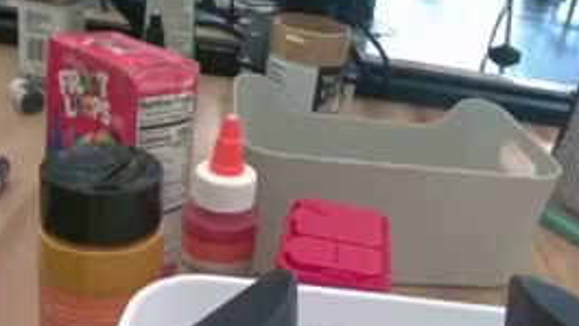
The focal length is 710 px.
[INFO] the spot at x=3, y=180 distance to camera (centimetres): 46.9
[INFO] the spot at x=169, y=14 distance to camera (centimetres): 57.4
[INFO] the spot at x=315, y=213 distance to camera (centimetres): 32.2
[INFO] the spot at x=442, y=219 distance to camera (centimetres): 39.8
